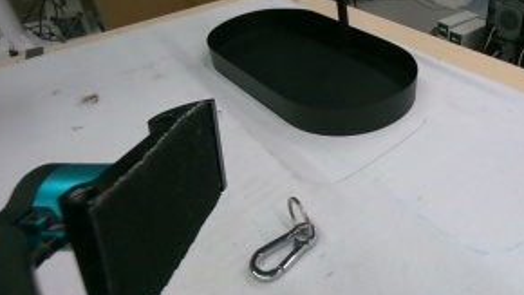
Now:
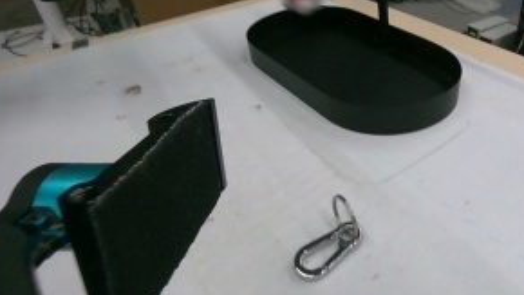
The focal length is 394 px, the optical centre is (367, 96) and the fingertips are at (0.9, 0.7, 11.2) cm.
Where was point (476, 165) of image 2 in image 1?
[430, 162]
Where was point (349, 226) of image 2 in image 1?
[304, 226]
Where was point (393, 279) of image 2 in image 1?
[345, 276]
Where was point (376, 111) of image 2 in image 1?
[335, 112]
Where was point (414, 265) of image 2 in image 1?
[367, 261]
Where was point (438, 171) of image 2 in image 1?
[393, 169]
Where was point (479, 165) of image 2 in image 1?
[433, 162]
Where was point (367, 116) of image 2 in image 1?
[326, 118]
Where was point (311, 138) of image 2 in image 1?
[271, 141]
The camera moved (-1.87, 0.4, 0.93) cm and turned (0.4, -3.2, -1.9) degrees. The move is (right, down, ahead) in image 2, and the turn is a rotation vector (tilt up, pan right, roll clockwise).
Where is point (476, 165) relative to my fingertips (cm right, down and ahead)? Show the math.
Match in image 1: (430, 162)
Lens distortion: small
Corrected for the turn = (430, 162) rotated by (-0.4, 3.2, 1.9) degrees = (451, 168)
Shift in x = 451 - 476 = -25 px
Pixels from centre = 451 - 367 = 84 px
Depth = (focal length × move right - pixels from centre × move ahead) / shift = (394 × (-1.87) - 84 × 0.93) / (-25) = (-736.78 - 78.12) / (-25) = -814.9 / (-25) = 32.6 cm
Right of the camera = (x - centre x) × depth / focal length = (476 - 367) × 32.6 / 394 = 9.0 cm
Down from the camera = (y - centre y) × depth / focal length = (165 - 96) × 32.6 / 394 = 5.7 cm
From the fingertips = (right, down, depth) - fingertips = (9.0, 5.7, 32.6) - (0.9, 0.7, 11.2) = (8.1, 5.0, 21.4) cm
Between the fingers? no
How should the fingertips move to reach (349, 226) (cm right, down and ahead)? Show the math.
Match in image 1: (304, 226)
Lens distortion: small
Corrected for the turn = (304, 226) rotated by (-0.4, 3.2, 1.9) degrees = (322, 226)
Shift in x = 322 - 349 = -27 px
Pixels from centre = 322 - 367 = -45 px
Depth = (focal length × move right - pixels from centre × move ahead) / shift = (394 × (-1.87) - (-45) × 0.93) / (-27) = (-736.78 - (-41.85)) / (-27) = -694.93 / (-27) = 25.7 cm
Right of the camera = (x - centre x) × depth / focal length = (349 - 367) × 25.7 / 394 = -1.2 cm
Down from the camera = (y - centre y) × depth / focal length = (226 - 96) × 25.7 / 394 = 8.5 cm
From the fingertips = (right, down, depth) - fingertips = (-1.2, 8.5, 25.7) - (0.9, 0.7, 11.2) = (-2.1, 7.8, 14.5) cm
Between the fingers? no
